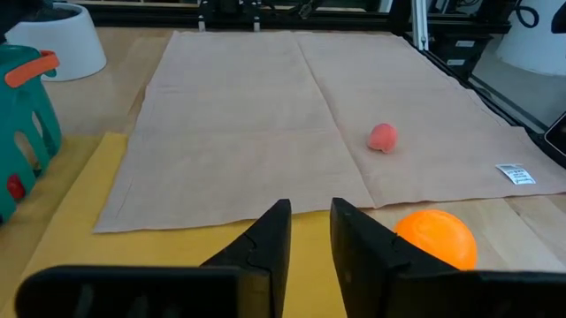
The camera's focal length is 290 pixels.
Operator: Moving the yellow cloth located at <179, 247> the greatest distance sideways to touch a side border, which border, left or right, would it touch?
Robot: right
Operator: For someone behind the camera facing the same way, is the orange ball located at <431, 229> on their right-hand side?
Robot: yes
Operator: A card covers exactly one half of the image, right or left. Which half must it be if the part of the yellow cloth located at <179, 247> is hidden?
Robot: left
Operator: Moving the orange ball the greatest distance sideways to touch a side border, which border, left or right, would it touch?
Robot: left
